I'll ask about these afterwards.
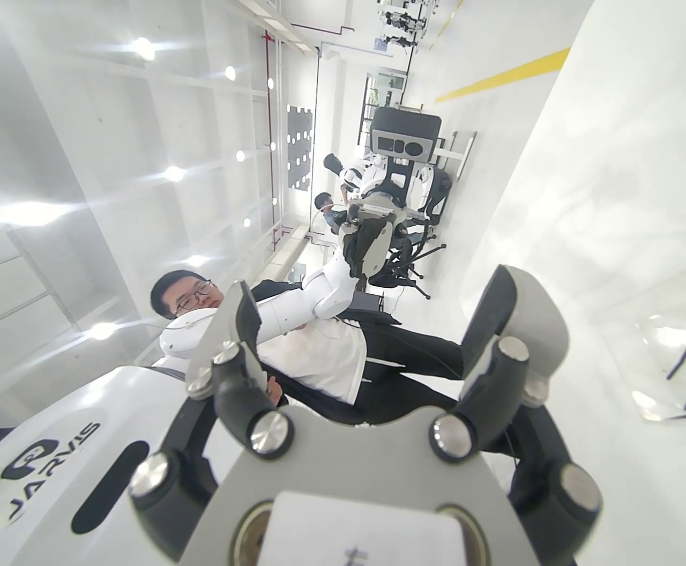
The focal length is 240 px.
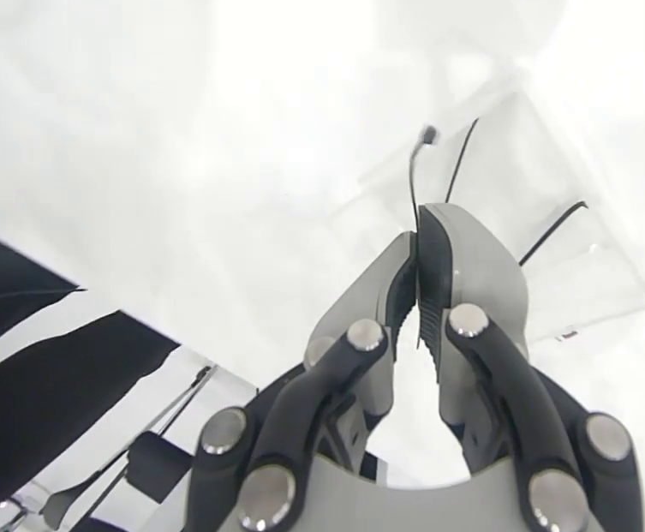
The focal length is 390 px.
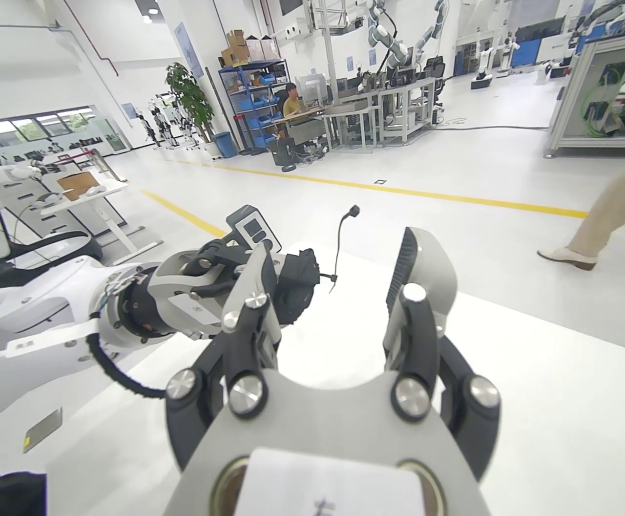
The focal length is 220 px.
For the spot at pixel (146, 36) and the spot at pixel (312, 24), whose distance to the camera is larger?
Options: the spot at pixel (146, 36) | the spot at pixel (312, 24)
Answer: the spot at pixel (146, 36)
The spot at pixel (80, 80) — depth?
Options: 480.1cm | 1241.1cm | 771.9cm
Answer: 480.1cm
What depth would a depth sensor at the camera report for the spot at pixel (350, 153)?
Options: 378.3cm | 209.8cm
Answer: 378.3cm
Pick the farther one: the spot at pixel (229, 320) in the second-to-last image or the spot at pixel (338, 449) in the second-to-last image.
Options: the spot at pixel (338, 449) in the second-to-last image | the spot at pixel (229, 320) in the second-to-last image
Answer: the spot at pixel (229, 320) in the second-to-last image
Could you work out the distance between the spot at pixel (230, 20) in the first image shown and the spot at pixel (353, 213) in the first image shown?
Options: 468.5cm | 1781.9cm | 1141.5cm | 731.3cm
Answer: 731.3cm
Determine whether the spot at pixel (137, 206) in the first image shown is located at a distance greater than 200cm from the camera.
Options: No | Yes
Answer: Yes
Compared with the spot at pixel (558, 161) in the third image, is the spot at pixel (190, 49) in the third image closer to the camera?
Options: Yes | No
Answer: No
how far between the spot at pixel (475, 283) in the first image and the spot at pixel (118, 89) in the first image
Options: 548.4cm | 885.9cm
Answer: 548.4cm
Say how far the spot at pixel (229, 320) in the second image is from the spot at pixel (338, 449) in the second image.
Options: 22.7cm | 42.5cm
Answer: 22.7cm
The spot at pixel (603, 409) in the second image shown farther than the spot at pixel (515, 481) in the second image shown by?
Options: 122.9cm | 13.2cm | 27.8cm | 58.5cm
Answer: 13.2cm
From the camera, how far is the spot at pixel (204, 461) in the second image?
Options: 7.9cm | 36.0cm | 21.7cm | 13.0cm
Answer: 7.9cm
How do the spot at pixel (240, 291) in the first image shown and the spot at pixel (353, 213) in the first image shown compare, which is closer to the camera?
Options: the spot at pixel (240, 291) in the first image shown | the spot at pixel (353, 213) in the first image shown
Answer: the spot at pixel (240, 291) in the first image shown
